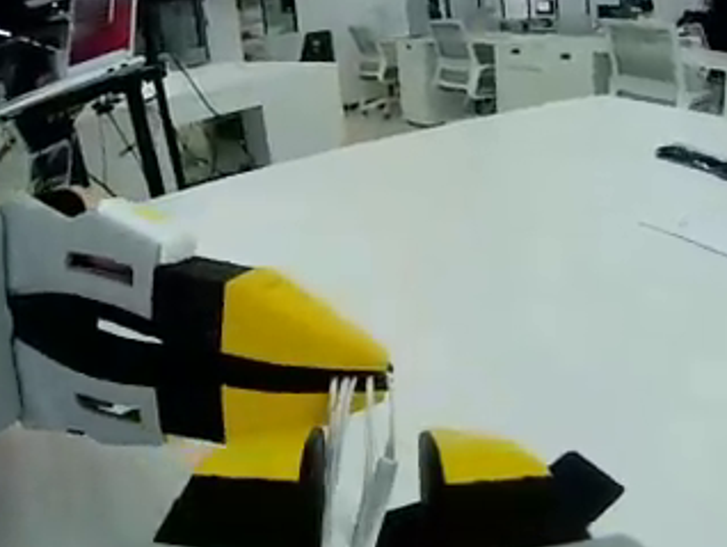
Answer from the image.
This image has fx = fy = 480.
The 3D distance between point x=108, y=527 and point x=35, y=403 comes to 10.1 cm.
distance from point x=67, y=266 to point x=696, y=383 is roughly 30.4 cm
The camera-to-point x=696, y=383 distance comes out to 22.6 cm.
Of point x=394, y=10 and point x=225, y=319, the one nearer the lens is point x=225, y=319.
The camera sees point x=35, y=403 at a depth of 13.2 cm.
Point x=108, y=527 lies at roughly 19.0 cm from the camera.
